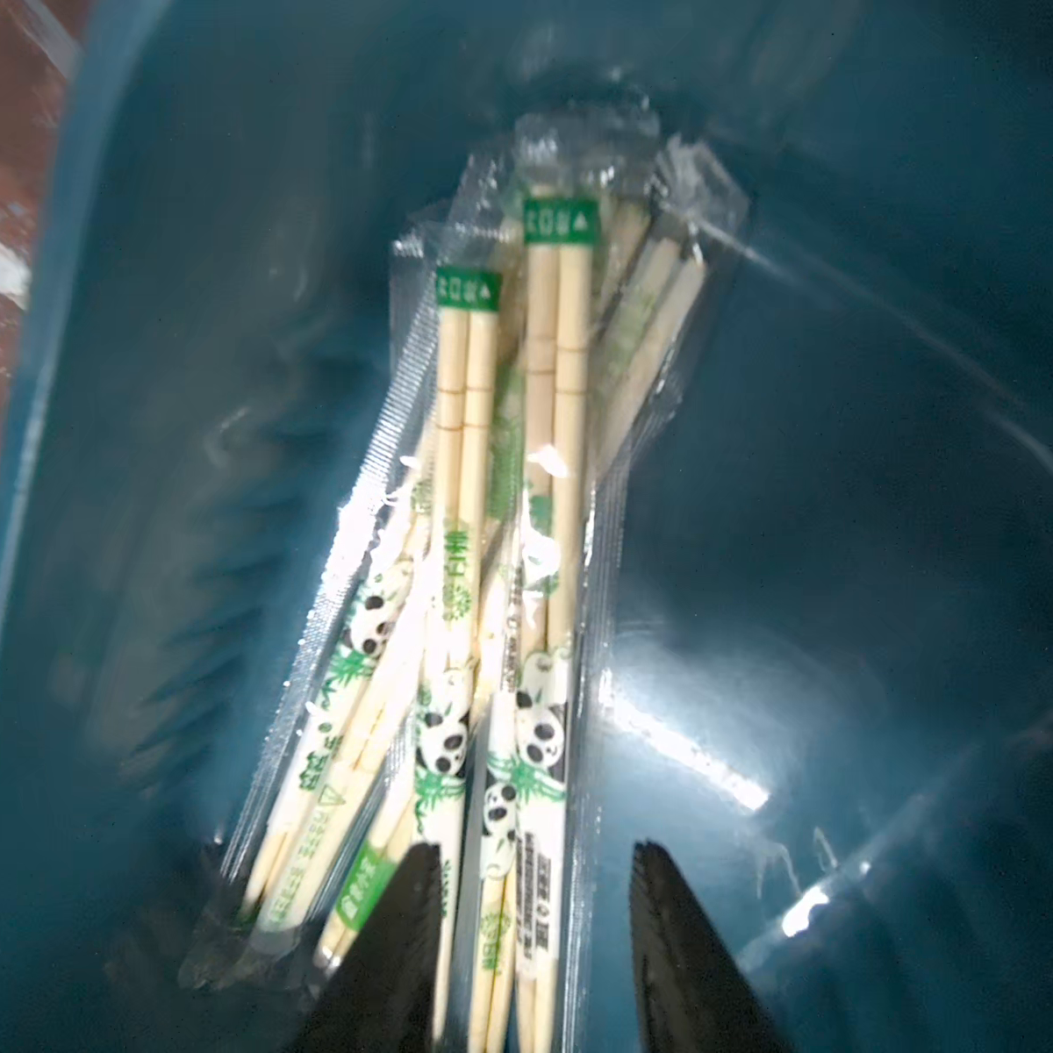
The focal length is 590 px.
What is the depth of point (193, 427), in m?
0.091
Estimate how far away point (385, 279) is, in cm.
10.6
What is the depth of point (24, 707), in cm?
9.5
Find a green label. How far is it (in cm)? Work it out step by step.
Pixel: (559, 221)
Opposite edges: (523, 221), (598, 221)
Size in pixels = 598 − 523 = 75 px
Physical size ≈ 1.2 cm
Distance = focal length × physical size ÷ size in pixels = 590 × 1.2 ÷ 75 = 9.4 cm
